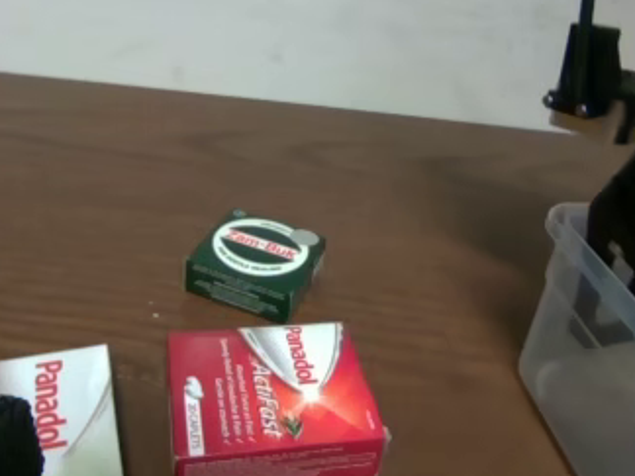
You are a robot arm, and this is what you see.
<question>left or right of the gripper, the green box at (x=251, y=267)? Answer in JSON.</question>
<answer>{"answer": "left"}</answer>
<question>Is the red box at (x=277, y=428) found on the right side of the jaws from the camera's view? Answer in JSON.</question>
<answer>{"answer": false}</answer>
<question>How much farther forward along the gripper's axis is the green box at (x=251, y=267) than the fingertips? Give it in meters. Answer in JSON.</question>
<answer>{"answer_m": 0.23}</answer>
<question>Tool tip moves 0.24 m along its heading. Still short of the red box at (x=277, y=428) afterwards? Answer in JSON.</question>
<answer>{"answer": false}</answer>
